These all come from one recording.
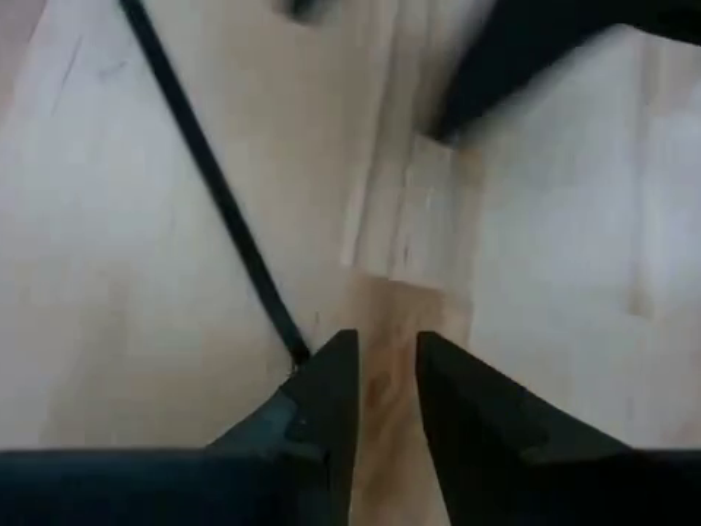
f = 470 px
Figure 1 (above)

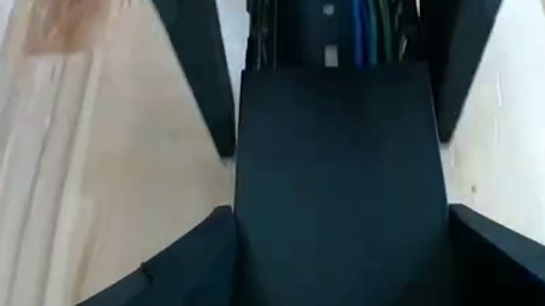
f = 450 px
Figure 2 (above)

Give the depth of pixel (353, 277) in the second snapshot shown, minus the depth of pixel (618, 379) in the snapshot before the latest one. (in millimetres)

-89 millimetres.

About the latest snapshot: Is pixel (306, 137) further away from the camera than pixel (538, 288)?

Yes.

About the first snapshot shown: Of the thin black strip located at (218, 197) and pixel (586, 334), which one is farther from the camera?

Pixel (586, 334).

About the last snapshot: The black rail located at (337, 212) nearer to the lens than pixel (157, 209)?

Yes.

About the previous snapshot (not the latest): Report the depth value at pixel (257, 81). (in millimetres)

About 124 millimetres.

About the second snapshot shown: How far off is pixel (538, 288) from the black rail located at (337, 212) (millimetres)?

About 40 millimetres.

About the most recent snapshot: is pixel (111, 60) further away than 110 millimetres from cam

Yes.

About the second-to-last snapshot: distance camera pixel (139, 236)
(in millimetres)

About 107 millimetres.

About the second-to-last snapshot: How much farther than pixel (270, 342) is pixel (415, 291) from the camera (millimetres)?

About 22 millimetres.

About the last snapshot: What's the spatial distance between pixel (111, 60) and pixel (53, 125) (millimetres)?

About 34 millimetres.

